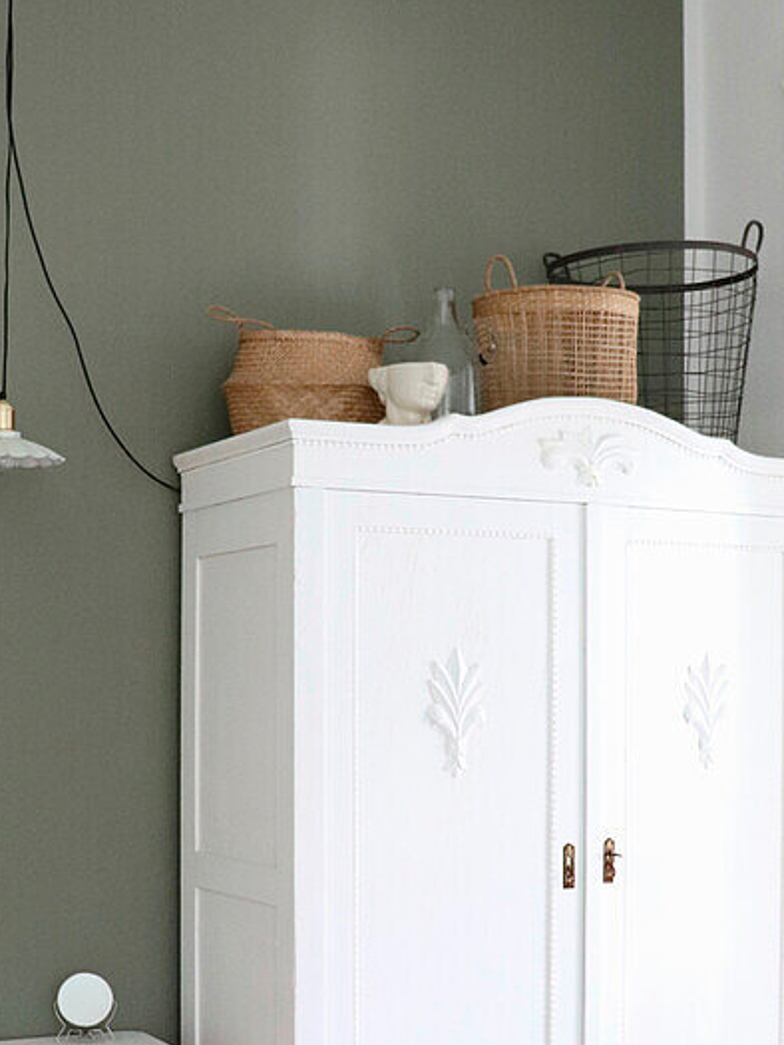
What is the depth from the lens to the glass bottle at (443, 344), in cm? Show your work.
Edges: (435, 292), (476, 414)
True size across the line of sight ≈ 25.3 cm
Size in the image = √((476 - 435)² + (414 - 292)²) = 129 px
Focal length ≈ 1780 px
Depth = focal length × true size / size in the image = 1780 × 25.3 / 129 = 349.1 cm
